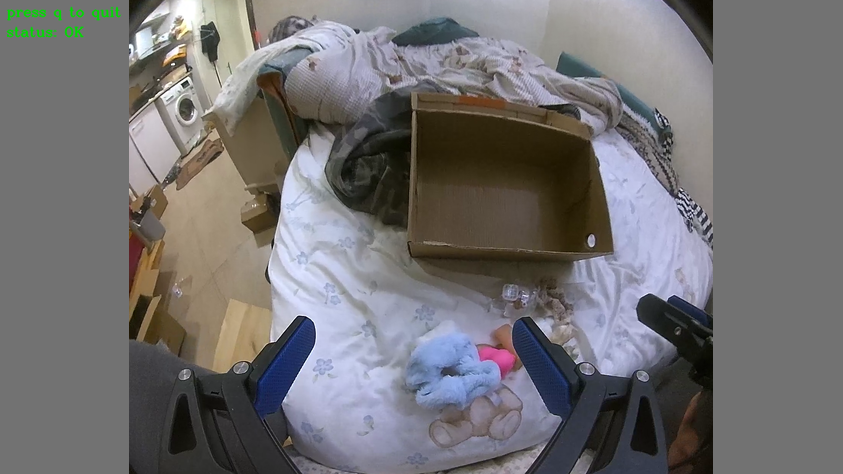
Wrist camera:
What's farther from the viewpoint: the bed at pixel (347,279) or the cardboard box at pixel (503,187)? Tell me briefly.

The cardboard box is the farther one.

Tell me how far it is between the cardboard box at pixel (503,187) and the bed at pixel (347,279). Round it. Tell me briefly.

Around 0.28 m, point to point.

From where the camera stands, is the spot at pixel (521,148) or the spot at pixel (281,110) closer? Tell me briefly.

I'd say the spot at pixel (521,148).

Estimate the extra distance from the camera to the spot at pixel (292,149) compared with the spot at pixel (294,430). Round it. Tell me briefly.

Around 0.35 m, I think.

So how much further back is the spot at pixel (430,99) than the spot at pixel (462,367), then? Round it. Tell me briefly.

Something like 0.22 m.

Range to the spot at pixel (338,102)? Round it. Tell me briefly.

Roughly 0.43 m.

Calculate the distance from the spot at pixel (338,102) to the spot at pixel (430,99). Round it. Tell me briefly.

~0.20 m

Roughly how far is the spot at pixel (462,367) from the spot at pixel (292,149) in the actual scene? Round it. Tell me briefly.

~0.62 m

